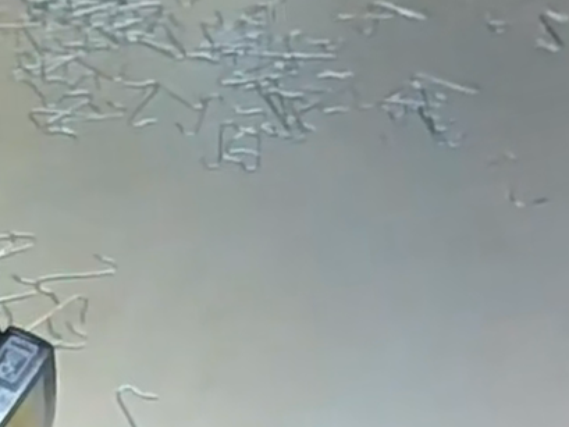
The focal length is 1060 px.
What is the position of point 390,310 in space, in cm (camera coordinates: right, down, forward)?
(4.4, 4.1, 45.5)

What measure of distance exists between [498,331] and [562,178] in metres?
0.106

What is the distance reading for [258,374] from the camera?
16.76 inches

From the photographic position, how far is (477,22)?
61.5 centimetres

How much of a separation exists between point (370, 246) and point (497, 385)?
85 mm

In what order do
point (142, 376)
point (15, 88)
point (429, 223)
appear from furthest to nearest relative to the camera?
1. point (15, 88)
2. point (429, 223)
3. point (142, 376)

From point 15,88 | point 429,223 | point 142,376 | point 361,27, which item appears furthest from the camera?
point 361,27

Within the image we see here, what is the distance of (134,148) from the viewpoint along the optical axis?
51.6 cm

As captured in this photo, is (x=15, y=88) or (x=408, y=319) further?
(x=15, y=88)

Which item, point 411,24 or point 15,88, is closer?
point 15,88

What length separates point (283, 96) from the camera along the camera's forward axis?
0.553 metres

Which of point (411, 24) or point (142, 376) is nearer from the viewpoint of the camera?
point (142, 376)

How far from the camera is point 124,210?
484 mm

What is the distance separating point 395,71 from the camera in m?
0.576

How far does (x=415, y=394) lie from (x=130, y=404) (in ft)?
0.364

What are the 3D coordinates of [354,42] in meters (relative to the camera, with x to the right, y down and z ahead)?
(0.037, -0.094, 0.590)

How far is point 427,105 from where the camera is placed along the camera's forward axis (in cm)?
55.7

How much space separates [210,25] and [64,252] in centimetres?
18.6

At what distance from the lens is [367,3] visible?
62.0 cm

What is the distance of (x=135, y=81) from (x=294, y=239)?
0.444 feet

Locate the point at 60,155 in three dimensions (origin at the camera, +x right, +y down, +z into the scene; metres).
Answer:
(-0.109, -0.029, 0.509)

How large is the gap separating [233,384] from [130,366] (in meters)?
0.042

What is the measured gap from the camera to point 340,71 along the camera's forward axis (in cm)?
57.2
